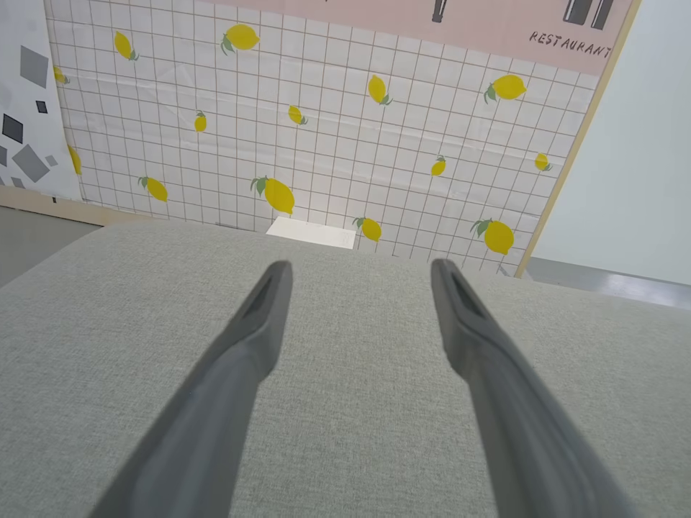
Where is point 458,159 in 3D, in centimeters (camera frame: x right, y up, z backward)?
(26.2, 23.3, -81.6)

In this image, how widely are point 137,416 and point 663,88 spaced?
122.3cm

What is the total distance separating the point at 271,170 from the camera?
34.58 inches

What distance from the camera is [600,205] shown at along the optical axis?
99.7 centimetres

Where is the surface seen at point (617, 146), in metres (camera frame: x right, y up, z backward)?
(0.725, 0.300, -0.915)

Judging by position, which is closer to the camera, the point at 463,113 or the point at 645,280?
the point at 463,113

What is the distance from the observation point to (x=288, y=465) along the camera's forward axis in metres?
0.200

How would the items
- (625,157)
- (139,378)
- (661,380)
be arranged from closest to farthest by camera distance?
(139,378)
(661,380)
(625,157)

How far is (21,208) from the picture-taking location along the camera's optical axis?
1.004 m

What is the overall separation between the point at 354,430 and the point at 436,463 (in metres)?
0.051

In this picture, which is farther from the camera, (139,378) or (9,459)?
(139,378)

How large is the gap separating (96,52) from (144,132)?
0.633ft

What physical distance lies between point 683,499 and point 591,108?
0.769 metres

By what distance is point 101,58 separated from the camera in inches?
30.65

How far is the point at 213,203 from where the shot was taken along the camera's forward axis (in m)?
0.941

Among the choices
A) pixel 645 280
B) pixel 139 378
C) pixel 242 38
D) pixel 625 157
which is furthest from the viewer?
pixel 645 280

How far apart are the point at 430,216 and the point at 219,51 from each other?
0.613m

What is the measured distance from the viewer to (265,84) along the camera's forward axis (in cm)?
77.9

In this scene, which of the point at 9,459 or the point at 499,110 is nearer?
the point at 9,459

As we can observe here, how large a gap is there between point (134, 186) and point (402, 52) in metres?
0.752

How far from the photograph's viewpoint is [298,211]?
927mm

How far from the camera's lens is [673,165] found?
920mm

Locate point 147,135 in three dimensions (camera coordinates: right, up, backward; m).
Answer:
(-0.492, 0.307, -0.862)
